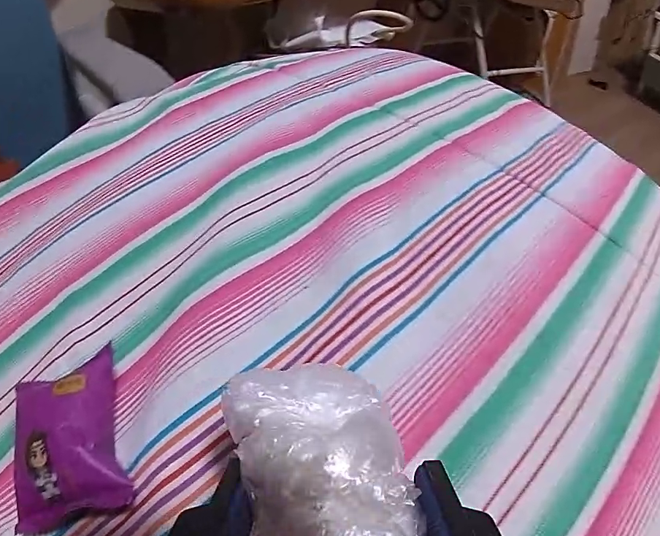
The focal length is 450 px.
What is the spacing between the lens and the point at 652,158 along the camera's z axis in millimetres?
1318

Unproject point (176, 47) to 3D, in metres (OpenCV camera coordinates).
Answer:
(-0.328, -0.497, 0.865)

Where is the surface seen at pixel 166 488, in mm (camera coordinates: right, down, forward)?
(-59, 76, 137)

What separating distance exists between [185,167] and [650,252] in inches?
11.35

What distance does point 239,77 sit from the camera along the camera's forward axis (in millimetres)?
360

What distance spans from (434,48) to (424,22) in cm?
15.8

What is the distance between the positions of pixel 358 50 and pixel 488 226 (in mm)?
276

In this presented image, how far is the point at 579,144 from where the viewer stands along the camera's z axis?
30.0cm

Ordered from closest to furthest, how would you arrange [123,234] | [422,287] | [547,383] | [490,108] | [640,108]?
1. [547,383]
2. [422,287]
3. [123,234]
4. [490,108]
5. [640,108]

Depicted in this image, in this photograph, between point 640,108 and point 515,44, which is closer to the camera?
point 515,44

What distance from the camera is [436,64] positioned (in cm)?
39.5

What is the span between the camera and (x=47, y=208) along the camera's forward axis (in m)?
0.250

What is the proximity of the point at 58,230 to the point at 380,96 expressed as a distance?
0.246m

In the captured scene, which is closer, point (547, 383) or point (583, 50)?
point (547, 383)

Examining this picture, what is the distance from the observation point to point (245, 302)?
194 mm

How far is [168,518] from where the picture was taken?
0.426 feet

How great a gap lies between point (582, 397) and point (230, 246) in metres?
0.175

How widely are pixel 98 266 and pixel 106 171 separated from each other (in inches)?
3.65

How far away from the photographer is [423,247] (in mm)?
216

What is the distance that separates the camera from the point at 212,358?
17.5cm

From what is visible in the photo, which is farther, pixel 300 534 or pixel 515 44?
pixel 515 44

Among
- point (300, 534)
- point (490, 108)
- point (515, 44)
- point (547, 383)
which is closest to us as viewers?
point (300, 534)

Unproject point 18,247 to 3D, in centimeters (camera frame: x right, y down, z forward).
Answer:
(-18.8, -2.2, 22.7)
